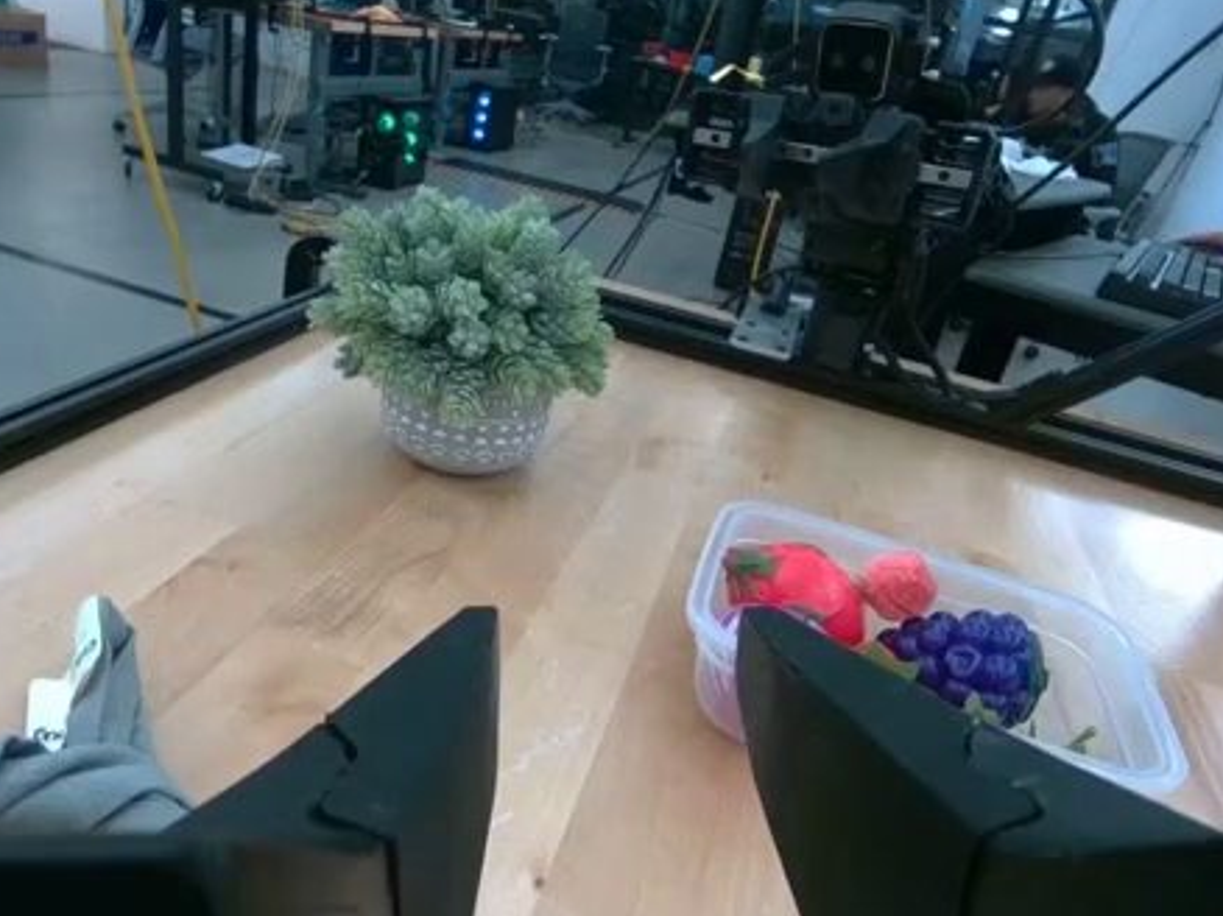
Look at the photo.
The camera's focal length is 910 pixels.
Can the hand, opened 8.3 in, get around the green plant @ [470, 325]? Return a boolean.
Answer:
true
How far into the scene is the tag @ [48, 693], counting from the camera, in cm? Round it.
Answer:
30 cm
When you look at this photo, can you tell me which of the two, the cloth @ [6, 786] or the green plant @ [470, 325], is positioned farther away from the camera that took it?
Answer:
the green plant
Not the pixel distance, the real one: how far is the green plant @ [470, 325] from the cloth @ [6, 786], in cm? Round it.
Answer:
26 cm
